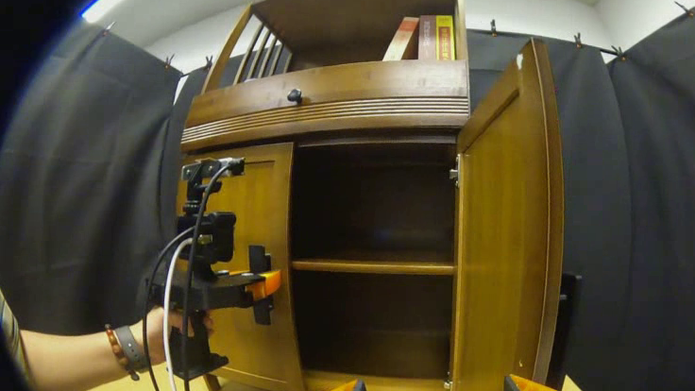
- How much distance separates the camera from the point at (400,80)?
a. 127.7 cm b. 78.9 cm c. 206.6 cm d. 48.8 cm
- d.
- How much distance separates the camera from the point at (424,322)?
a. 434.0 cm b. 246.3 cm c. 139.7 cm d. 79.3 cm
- d.
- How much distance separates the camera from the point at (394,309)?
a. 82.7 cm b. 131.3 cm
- a.
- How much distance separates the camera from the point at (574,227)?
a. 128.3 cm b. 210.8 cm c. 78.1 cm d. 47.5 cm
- c.
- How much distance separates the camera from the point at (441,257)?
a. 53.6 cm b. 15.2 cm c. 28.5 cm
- a.
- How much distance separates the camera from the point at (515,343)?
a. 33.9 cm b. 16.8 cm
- b.
